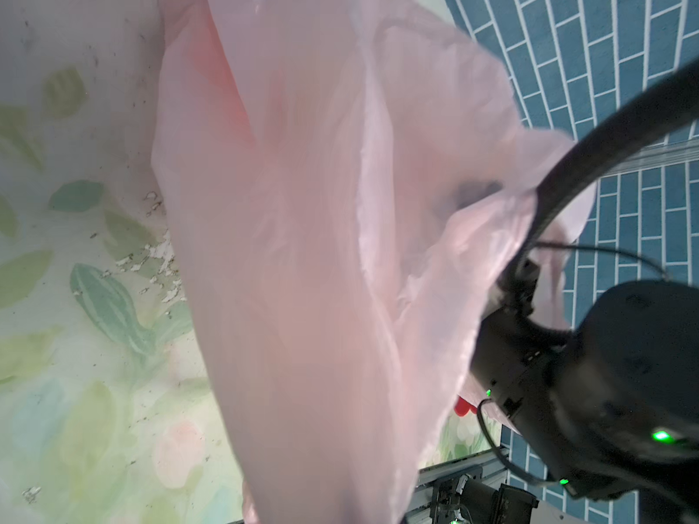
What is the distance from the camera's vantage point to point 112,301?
19.4 cm

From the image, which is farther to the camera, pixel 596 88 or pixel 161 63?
pixel 596 88

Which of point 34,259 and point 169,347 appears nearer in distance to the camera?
point 34,259

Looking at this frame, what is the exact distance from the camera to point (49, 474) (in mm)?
167

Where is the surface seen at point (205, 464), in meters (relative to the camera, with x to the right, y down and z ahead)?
(-0.111, 0.147, 0.223)

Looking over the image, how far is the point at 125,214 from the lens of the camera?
201 mm

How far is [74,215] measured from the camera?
0.606 ft

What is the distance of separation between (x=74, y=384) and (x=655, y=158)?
1127mm

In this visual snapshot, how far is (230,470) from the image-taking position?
23.5cm

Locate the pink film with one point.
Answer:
(320,227)

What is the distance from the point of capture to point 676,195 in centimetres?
68.2

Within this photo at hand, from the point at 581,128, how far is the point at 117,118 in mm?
916

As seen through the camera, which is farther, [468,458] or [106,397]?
[468,458]

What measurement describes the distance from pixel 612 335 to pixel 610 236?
894mm

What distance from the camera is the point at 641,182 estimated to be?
29.03 inches

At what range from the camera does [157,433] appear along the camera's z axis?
20.4cm

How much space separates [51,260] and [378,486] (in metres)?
0.21

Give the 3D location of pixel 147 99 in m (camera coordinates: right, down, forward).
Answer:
(-0.135, -0.101, 0.214)
